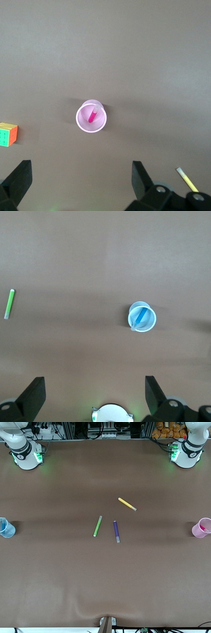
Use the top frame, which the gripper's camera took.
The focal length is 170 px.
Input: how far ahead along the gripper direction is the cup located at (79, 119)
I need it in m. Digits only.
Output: 0.362
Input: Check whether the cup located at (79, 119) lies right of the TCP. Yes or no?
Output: No.
